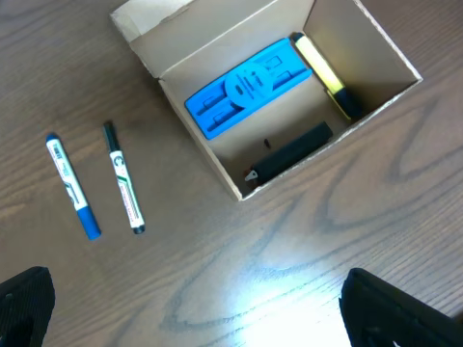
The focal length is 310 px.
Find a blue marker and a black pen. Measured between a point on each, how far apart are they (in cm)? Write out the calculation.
Blue marker: pixel (53, 144), depth ~ 38.0 cm
Black pen: pixel (124, 181), depth ~ 36.6 cm
Difference in the image plane ~ 10.1 cm
Depth difference = 38.0 - 36.6 = 1.4 cm
Total distance = sqrt(difference in the image plane**2 + depth difference**2) = sqrt(10.1**2 + 1.4**2) = 10.2 cm
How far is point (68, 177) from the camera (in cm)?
37.4
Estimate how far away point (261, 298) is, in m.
0.352
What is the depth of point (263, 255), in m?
0.357
